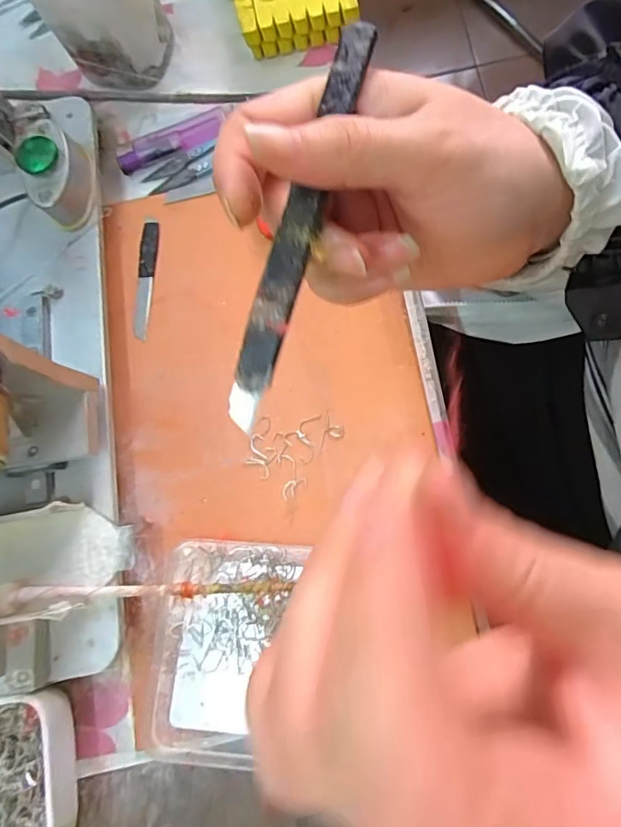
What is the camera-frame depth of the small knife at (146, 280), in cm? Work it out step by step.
Opposite edges: (151, 220), (141, 340)
Real size parallel to the image plane ≈ 7.7 cm
Size in pixels = √((151 - 141)² + (340 - 220)²) = 120 px
Focal length ≈ 510 px
Depth = focal length × real size / size in pixels = 510 × 7.7 / 120 = 32.7 cm
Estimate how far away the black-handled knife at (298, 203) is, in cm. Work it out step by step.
Opposite edges: (366, 23), (236, 424)
Real size parallel to the image plane ≈ 13.0 cm
Size in pixels = √((366 - 236)² + (424 - 23)²) = 422 px
Depth = focal length × real size / size in pixels = 510 × 13.0 / 422 = 15.7 cm
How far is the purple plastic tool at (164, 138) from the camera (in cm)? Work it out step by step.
Opposite edges: (116, 161), (225, 116)
Real size parallel to the image plane ≈ 7.8 cm
Size in pixels = √((225 - 116)² + (161 - 116)²) = 118 px
Depth = focal length × real size / size in pixels = 510 × 7.8 / 118 = 33.7 cm
